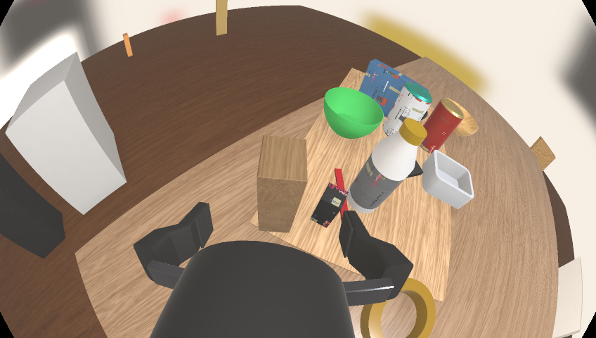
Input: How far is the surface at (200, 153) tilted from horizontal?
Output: Approximately 0°
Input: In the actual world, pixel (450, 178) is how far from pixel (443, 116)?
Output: Approximately 13.7 cm
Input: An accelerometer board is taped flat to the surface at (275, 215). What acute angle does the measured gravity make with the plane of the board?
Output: Approximately 0°
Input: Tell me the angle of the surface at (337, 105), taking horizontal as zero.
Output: Approximately 60°
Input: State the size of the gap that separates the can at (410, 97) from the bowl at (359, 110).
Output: Approximately 3.3 cm
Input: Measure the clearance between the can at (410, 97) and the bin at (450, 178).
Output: Approximately 6.3 cm
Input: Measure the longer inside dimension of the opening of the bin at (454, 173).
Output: Approximately 9.8 cm
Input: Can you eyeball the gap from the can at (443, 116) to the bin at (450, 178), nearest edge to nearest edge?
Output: Approximately 3.6 cm
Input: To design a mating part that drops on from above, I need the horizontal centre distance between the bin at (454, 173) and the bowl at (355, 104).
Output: Approximately 24.5 cm
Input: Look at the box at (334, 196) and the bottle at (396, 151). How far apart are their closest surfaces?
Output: Approximately 3.2 cm
